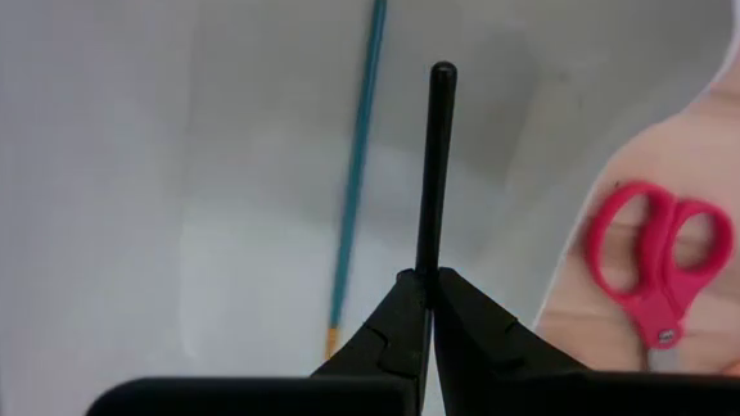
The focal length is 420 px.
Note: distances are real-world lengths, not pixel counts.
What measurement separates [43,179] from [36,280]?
5.1 cm

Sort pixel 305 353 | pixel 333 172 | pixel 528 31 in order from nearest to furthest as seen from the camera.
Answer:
pixel 528 31 → pixel 333 172 → pixel 305 353

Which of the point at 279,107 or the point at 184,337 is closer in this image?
the point at 279,107

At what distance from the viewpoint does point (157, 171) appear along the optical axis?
172mm

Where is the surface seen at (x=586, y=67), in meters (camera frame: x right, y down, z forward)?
(0.079, -0.051, 0.148)

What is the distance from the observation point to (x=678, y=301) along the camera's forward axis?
173 millimetres

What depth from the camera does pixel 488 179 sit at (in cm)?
16.5

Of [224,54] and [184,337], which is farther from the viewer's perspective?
[184,337]

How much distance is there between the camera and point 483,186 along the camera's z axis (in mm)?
166

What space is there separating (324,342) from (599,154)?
0.144 metres

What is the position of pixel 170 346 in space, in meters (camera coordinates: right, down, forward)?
(-0.097, 0.067, 0.203)

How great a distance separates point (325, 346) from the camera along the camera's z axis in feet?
0.644

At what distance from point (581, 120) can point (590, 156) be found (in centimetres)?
1.5

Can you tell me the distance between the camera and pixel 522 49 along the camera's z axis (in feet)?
0.484

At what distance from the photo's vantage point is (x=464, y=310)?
0.260ft

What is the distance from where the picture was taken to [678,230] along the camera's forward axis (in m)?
0.166

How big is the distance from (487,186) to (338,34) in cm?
8.1

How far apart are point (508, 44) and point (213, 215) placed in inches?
5.27

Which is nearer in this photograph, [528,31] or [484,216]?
[528,31]

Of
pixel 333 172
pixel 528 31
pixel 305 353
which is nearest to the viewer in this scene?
pixel 528 31

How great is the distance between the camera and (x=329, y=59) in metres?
0.153

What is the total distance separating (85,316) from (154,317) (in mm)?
34

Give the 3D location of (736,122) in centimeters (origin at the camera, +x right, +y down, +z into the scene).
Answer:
(13.9, -3.2, 15.2)
